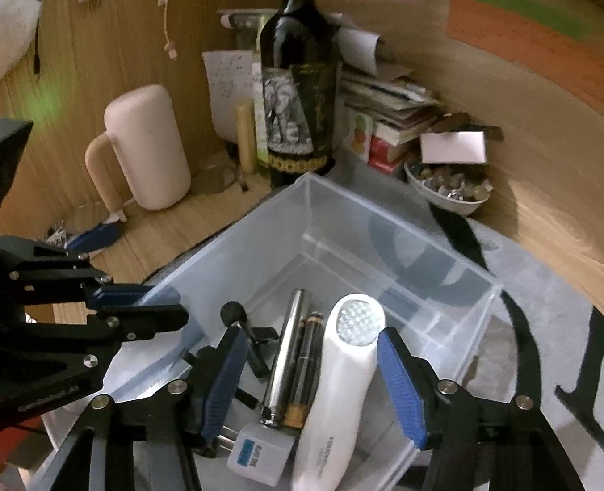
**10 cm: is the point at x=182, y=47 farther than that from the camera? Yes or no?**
Yes.

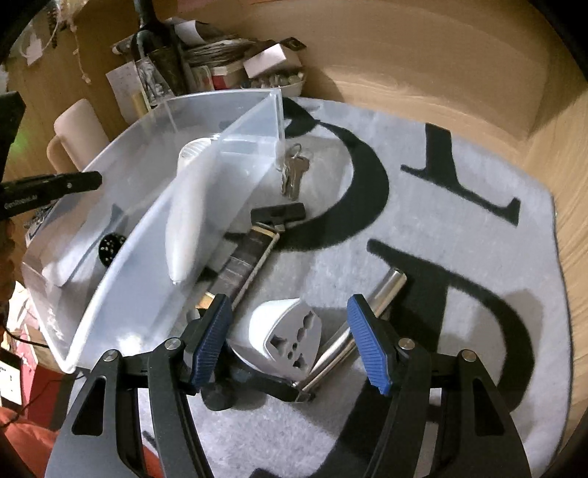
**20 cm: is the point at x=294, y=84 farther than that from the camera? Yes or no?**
Yes.

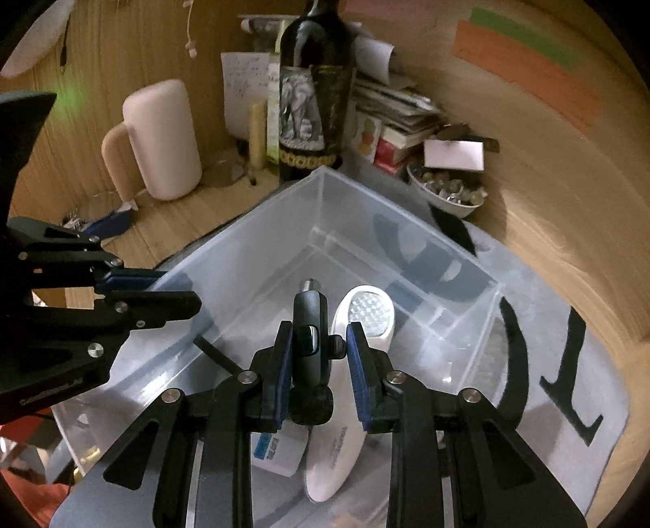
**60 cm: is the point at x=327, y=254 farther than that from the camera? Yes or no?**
No.

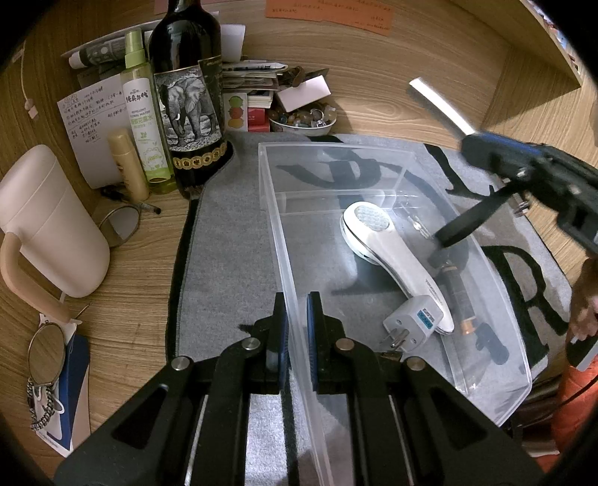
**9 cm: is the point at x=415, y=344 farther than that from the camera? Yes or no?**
Yes.

